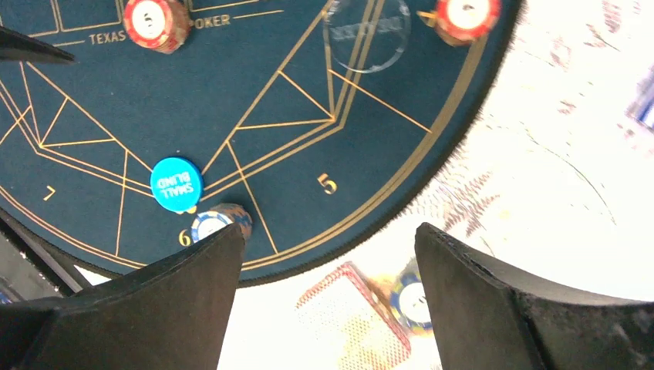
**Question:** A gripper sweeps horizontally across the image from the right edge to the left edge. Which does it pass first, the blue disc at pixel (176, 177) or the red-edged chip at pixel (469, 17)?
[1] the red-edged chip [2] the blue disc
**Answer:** [1] the red-edged chip

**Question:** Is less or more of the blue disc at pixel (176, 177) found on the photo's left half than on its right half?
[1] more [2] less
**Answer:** [1] more

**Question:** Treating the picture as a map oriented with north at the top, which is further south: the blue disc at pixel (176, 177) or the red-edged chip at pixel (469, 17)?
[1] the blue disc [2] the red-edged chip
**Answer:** [1] the blue disc

